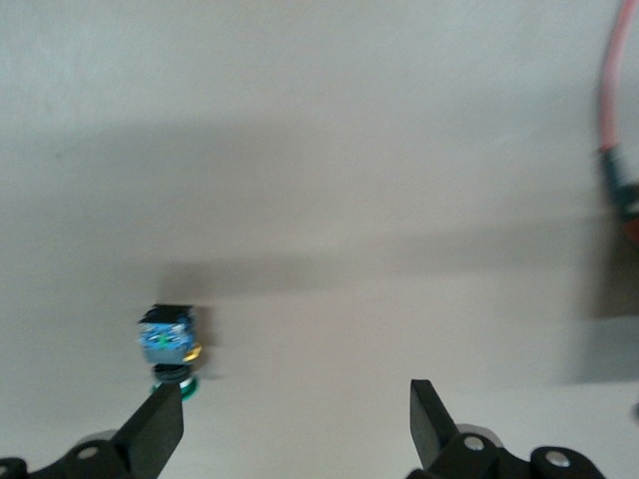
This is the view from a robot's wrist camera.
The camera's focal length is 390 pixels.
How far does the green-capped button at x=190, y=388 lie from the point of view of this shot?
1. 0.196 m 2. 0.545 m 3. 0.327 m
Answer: 3
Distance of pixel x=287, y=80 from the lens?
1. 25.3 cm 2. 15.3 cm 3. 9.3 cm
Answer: 1
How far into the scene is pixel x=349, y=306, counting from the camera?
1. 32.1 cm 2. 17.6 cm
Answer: 1
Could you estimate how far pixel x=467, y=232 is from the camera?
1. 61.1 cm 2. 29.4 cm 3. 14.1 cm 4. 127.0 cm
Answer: 2
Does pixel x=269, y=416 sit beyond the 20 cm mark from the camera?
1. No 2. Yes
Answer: 2
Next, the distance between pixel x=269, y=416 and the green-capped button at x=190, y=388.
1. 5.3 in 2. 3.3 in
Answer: 2
